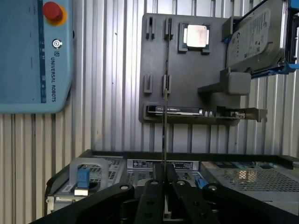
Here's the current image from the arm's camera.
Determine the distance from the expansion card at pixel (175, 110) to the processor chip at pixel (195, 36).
16.2 centimeters
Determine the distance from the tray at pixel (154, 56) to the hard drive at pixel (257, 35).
18.0 centimeters
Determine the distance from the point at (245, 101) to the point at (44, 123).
41.4 centimeters
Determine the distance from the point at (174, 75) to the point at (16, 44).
30.0 centimeters
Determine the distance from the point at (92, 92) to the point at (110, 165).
14.8 centimeters
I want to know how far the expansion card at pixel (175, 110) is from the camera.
30.5 centimeters
